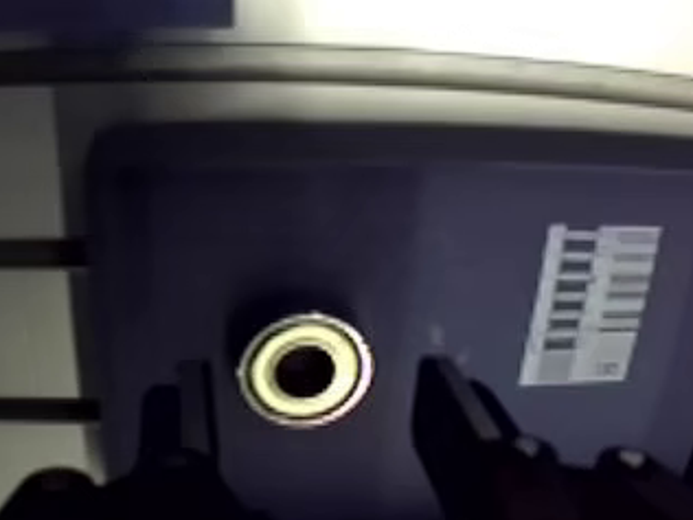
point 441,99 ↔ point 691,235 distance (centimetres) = 9
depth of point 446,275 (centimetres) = 22
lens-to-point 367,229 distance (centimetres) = 21
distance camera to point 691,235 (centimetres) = 23
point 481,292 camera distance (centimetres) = 23
